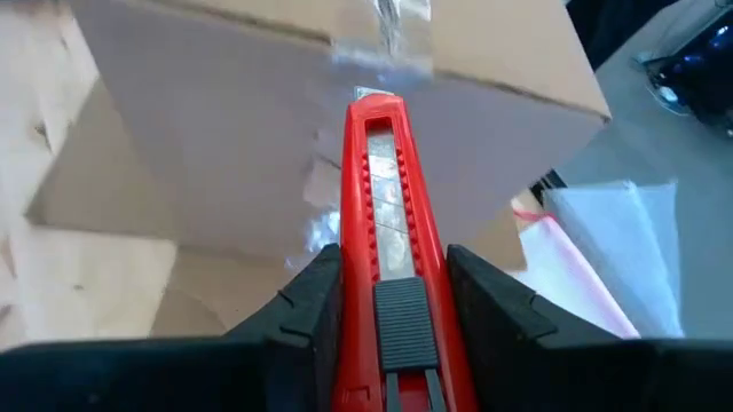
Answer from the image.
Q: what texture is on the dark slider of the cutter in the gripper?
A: horizontal ridges
Q: nearer the camera? the spot at (340, 343) or the spot at (281, 112)
A: The spot at (340, 343).
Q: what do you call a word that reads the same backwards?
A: a palindrome
Q: Need to know the nearer one: the spot at (402, 60) or the red knife at (384, 247).
A: The red knife at (384, 247).
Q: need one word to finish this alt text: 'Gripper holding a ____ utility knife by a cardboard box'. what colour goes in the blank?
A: Red
Q: Give the depth of the spot at (686, 165) relative to the camera. In centimeters, please.
A: ~213.9 cm.
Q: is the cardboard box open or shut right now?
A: The box is shut, with tape over its seam.
